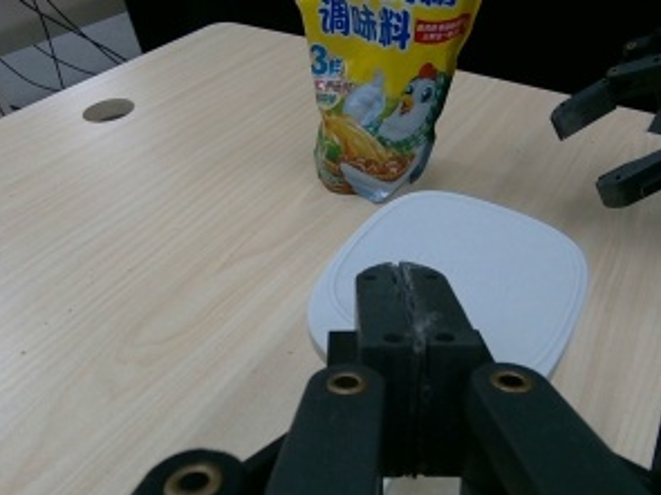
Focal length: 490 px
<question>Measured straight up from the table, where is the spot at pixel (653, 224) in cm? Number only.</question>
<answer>0.0</answer>
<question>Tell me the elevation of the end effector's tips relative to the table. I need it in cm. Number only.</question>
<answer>13.8</answer>
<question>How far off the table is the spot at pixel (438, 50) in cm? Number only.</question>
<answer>10.9</answer>
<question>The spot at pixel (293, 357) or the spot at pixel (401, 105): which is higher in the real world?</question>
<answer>spot at pixel (401, 105)</answer>
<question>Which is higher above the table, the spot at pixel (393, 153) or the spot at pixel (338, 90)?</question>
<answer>spot at pixel (338, 90)</answer>
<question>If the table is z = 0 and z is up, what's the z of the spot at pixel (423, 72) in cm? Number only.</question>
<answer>9.6</answer>
